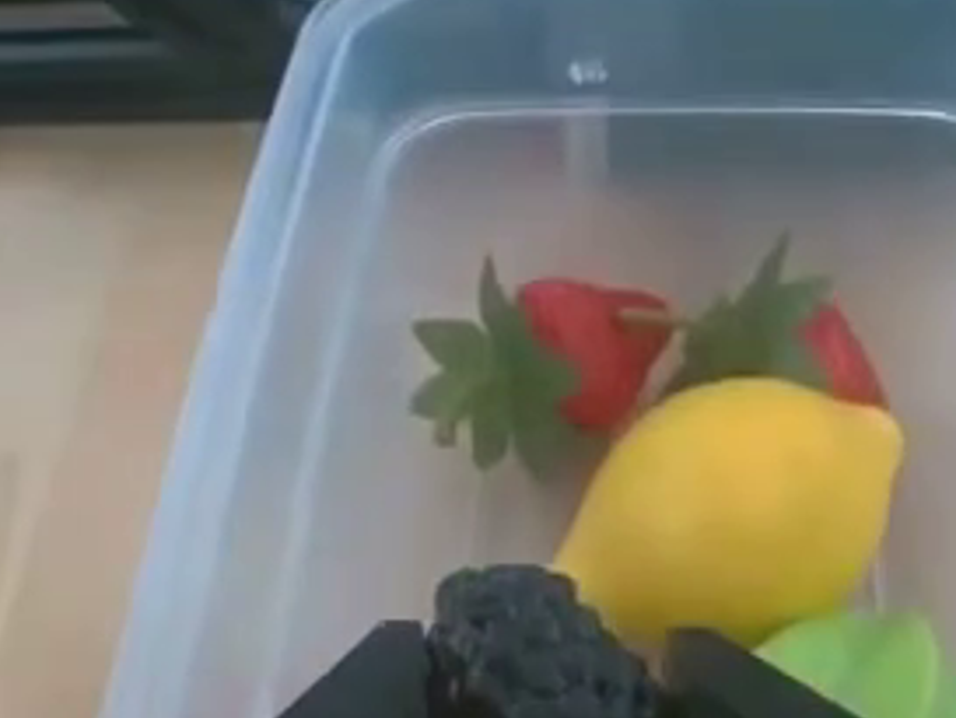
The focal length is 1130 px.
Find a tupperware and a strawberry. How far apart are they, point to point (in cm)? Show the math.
Tupperware: pixel (607, 106), depth ~ 19.7 cm
Strawberry: pixel (548, 366), depth ~ 21.2 cm
Difference across the image ~ 4.4 cm
Depth difference = 21.2 - 19.7 = 1.5 cm
Straight-line distance = sqrt(difference across the image**2 + depth difference**2) = sqrt(4.4**2 + 1.5**2) = 4.6 cm
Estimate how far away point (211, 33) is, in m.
0.276
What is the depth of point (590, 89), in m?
0.196
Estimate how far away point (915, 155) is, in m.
0.199
